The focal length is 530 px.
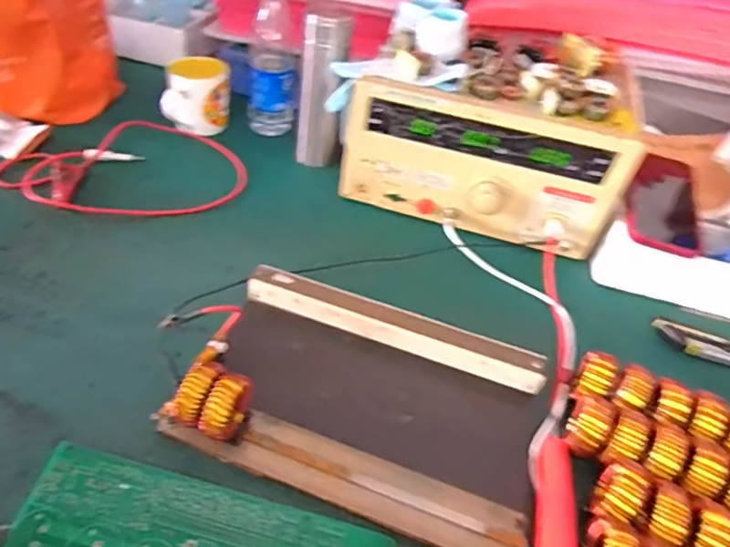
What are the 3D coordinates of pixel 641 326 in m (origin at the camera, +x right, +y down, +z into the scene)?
(0.304, 0.059, 0.612)

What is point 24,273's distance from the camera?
51.4cm

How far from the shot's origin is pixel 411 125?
609 mm

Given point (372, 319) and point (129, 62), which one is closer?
point (372, 319)

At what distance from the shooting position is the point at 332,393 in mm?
477

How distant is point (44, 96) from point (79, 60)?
71 mm

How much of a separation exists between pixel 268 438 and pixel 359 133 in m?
0.38

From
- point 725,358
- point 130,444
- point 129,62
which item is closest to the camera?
point 130,444

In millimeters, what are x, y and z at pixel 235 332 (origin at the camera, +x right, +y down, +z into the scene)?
(-125, 57, 498)

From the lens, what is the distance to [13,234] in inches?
21.71

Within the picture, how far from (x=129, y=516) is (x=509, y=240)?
20.09 inches

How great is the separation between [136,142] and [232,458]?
0.50m

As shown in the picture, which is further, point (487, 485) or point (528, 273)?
point (528, 273)

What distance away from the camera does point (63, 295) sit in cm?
50.2

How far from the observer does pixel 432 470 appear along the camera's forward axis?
1.464 feet

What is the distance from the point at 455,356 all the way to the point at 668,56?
53.4 cm

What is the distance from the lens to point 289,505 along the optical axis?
39.1 centimetres

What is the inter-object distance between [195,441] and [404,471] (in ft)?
0.55

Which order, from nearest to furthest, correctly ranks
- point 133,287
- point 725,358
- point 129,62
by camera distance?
point 133,287, point 725,358, point 129,62

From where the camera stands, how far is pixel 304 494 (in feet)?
1.32

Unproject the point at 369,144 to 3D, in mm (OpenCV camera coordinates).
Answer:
(4, -159, 649)

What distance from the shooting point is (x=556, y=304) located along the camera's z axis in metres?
0.59

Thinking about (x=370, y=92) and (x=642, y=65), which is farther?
(x=642, y=65)
